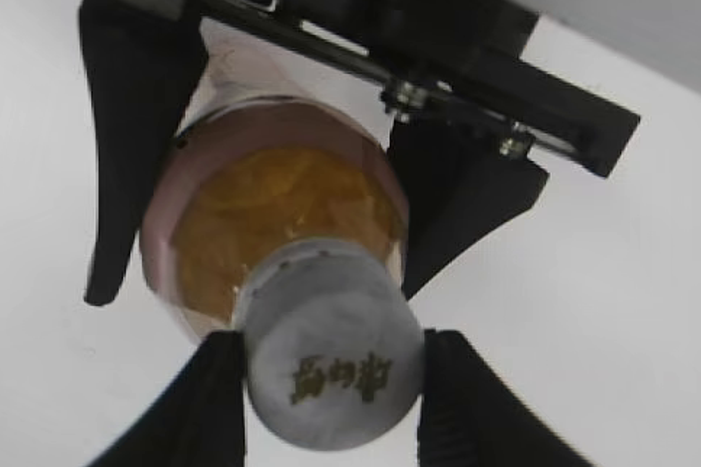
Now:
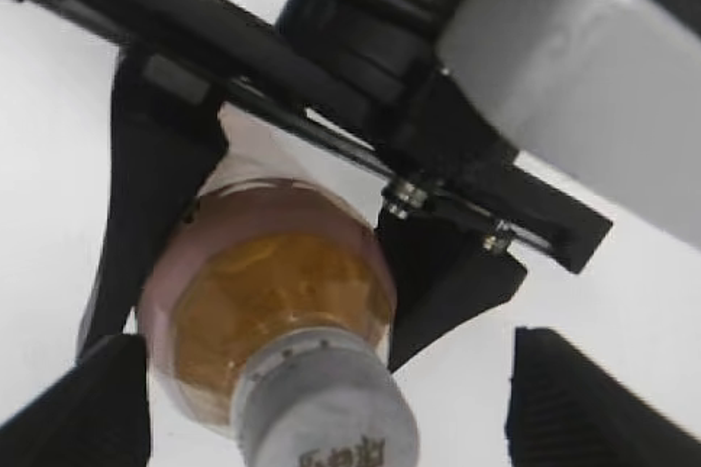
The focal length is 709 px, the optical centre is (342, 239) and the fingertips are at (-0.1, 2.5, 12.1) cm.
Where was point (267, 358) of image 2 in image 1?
[265, 271]
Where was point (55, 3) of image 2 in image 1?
out of view
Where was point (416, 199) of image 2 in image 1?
[417, 99]
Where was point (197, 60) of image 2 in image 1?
out of view
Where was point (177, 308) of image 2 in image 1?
[176, 232]
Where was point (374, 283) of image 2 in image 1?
[379, 195]
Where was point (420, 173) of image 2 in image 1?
[418, 70]
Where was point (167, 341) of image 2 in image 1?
[169, 269]
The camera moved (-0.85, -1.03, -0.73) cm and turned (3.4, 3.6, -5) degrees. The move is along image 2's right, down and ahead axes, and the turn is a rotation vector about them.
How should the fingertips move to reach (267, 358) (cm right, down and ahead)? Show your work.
Same point in image 1: (265, 271)
Lens distortion: small
With the camera's turn undone = (265, 271) rotated by (-3.4, -3.6, 5) degrees = (215, 305)
Parallax in y = 305 - 358 = -53 px
Pixels from centre = 305 - 239 = 66 px
Depth = (focal length * move down - pixels from centre * move ahead) / parallax = (709 * (-1.03) - 66 * (-0.73)) / (-53) = (-730.27 - (-48.18)) / (-53) = -682.09 / (-53) = 12.9 cm
Right of the camera = (x - centre x) * depth / focal length = (267 - 342) * 12.9 / 709 = -1.4 cm
Down from the camera = (y - centre y) * depth / focal length = (358 - 239) * 12.9 / 709 = 2.2 cm
Offset = (right, down, depth) - fingertips = (-1.4, 2.2, 12.9) - (-0.1, 2.5, 12.1) = (-1.3, -0.3, 0.8) cm
Between the fingers? maybe
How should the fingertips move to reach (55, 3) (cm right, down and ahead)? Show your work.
Same point in image 1: out of view, so can't triangulate
Depth by eye ~ 14.4 cm
Right of the camera = (x - centre x) * depth / focal length = (55 - 342) * 14.4 / 709 = -5.8 cm
Down from the camera = (y - centre y) * depth / focal length = (3 - 239) * 14.4 / 709 = -4.8 cm
Offset = (right, down, depth) - fingertips = (-5.8, -4.8, 14.4) - (-0.1, 2.5, 12.1) = (-5.7, -7.3, 2.3) cm
Between the fingers? no
